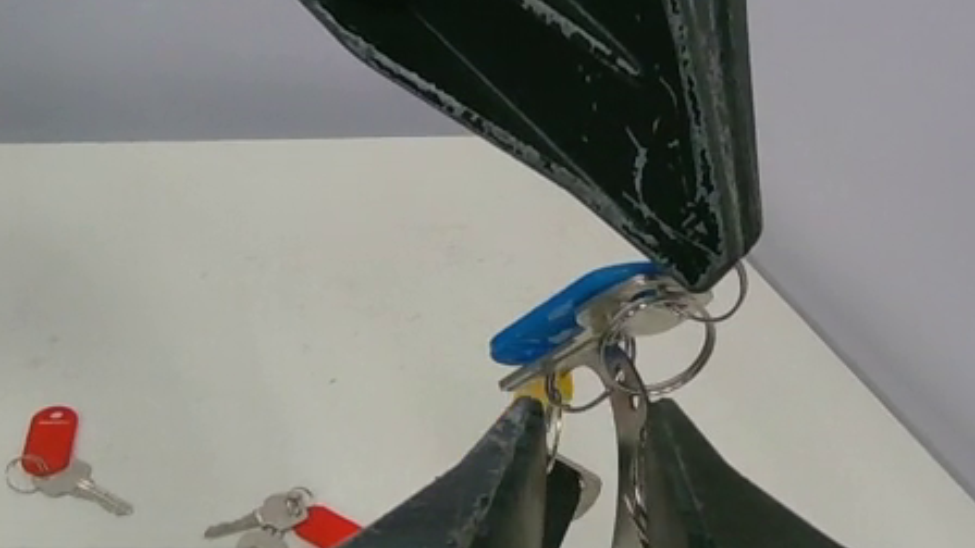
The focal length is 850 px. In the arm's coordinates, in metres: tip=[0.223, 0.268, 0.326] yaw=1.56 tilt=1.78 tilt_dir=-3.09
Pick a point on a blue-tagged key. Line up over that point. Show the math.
Blue-tagged key: at (569, 318)
Where the gripper would land: below the picture
Error right in the picture ~ -0.007 m
Error up in the picture ~ 0.014 m
Picture right, in the arm's axes = (cos(yaw), sin(yaw)) = (cos(1.56), sin(1.56)) = (0.011, 1.000)
Picture up, in the arm's axes = (-sin(yaw), cos(yaw)) = (-1.000, 0.011)
Move = error right * picture right + error up * picture up = -0.007 * (0.011, 1.000) + 0.014 * (-1.000, 0.011) = (-0.014, -0.007) m
Goal = tip + move = (0.223, 0.268) + (-0.014, -0.007) = (0.209, 0.261) m
Length of the move = sqrt((-0.014)**2 + (-0.007)**2) = 0.016 m
Lined up before moving (within 0.02 m)? 0.016 < 0.02, so yes
